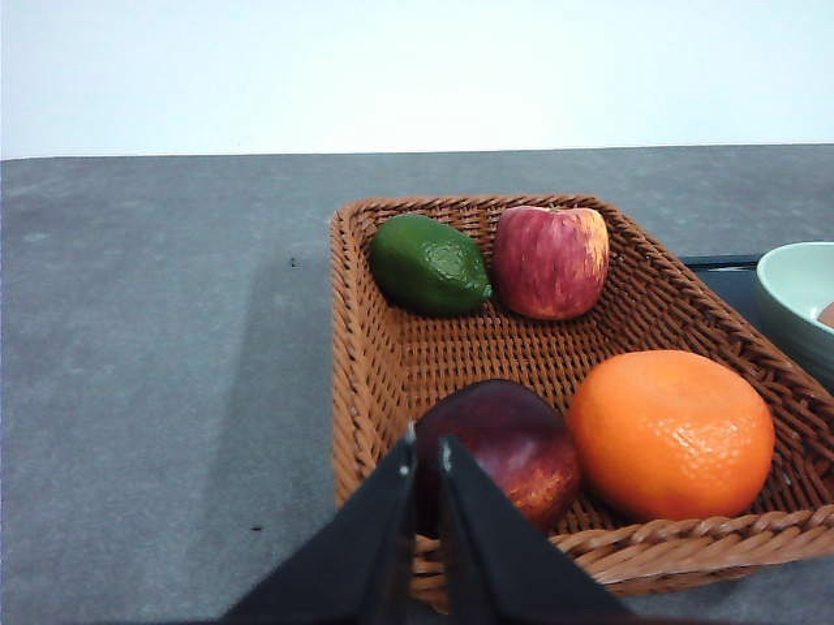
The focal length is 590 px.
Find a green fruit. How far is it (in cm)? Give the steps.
Location: (426, 266)
Edge pixels: (372, 239), (488, 297)
Size in pixels = √((488 − 372)² + (297 − 239)²) = 130 px
True size ≈ 8.1 cm
Depth = focal length × true size / size in pixels = 590 × 8.1 / 130 = 36.8 cm
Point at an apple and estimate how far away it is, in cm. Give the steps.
Location: (551, 250)
Edge pixels: (492, 261), (607, 266)
Size in pixels = √((607 − 492)² + (266 − 261)²) = 115 px
True size ≈ 6.8 cm
Depth = focal length × true size / size in pixels = 590 × 6.8 / 115 = 34.9 cm
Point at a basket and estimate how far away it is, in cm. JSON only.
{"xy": [398, 358], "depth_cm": 33.4}
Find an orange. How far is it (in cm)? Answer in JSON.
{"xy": [673, 430], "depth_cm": 21.5}
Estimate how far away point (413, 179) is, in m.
0.641
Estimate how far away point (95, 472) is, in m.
0.278
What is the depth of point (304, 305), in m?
0.411
